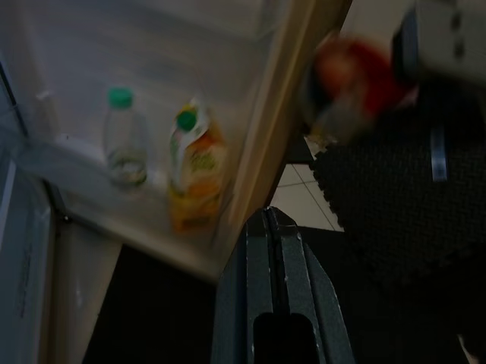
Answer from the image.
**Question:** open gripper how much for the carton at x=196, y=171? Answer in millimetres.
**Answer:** 67 mm.

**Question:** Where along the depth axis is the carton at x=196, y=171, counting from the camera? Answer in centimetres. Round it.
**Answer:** 37 cm.

